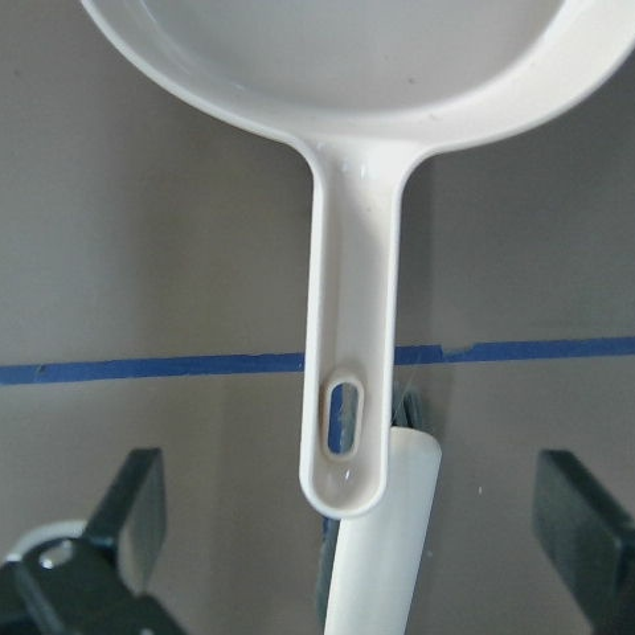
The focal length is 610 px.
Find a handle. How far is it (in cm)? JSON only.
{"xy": [361, 177], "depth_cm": 20.2}
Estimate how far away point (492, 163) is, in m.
0.27
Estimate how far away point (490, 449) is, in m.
0.30
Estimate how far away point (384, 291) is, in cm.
19.9
